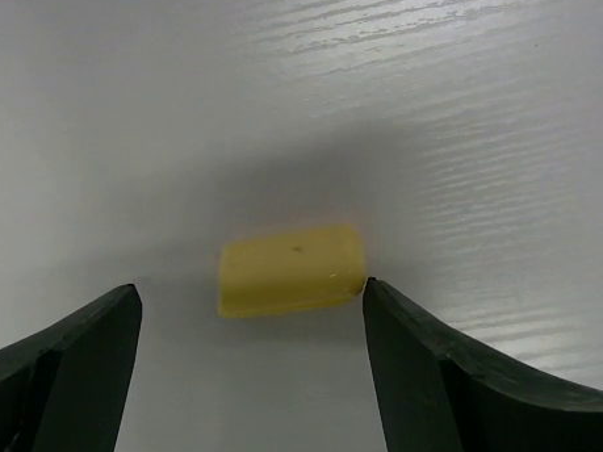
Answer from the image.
The distance between the camera and the stubby yellow cap at (x=290, y=268) comes out to 0.153m.
Between the spot at (x=553, y=439) and the spot at (x=597, y=258), the lens is nearest to the spot at (x=553, y=439).
distance from the spot at (x=422, y=137) to the stubby yellow cap at (x=290, y=268) is roughly 0.054m
